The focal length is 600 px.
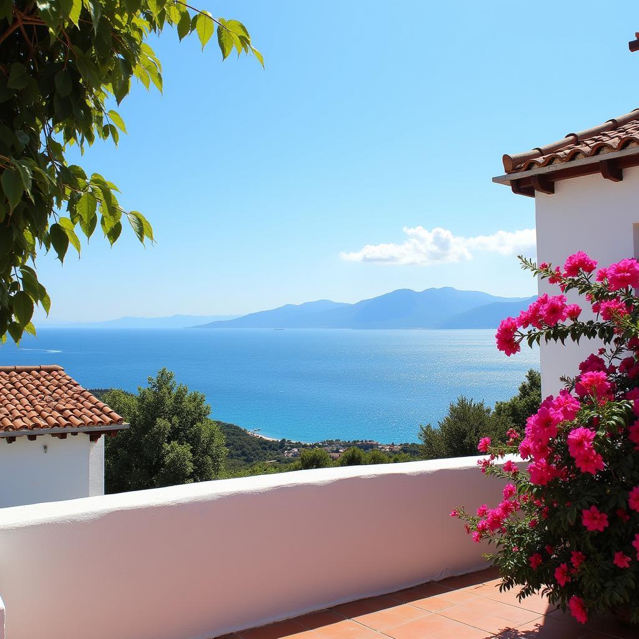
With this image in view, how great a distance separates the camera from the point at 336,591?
3385mm

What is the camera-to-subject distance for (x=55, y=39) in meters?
1.66

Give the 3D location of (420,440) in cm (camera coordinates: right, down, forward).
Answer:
(321, 382, 1889)

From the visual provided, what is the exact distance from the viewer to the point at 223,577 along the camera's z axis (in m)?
3.04

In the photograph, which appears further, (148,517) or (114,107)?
(148,517)

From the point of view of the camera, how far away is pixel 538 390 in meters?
18.6

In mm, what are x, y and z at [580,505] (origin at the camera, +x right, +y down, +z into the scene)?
(1087, 777, 2494)

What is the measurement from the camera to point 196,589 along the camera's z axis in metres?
2.96

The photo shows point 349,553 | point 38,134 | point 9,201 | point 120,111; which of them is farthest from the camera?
point 349,553

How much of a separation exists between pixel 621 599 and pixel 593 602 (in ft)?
0.51

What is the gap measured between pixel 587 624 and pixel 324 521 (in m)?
1.44

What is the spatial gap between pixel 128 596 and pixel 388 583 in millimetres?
1561

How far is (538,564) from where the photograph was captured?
272 centimetres

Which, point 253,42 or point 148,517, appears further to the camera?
point 148,517

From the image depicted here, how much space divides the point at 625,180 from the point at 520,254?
1.18 metres

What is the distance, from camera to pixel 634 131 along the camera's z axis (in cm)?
404

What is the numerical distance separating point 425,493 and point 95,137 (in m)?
2.76

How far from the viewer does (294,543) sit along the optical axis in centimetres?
326

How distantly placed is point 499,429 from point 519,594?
49.6 ft

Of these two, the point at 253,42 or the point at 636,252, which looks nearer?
the point at 253,42

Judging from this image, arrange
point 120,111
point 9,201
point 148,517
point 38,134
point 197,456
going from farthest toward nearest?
point 197,456 > point 148,517 > point 120,111 > point 38,134 > point 9,201

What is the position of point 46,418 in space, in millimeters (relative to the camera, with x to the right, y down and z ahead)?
(-5375, 1947, 11766)

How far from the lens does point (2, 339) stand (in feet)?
6.53
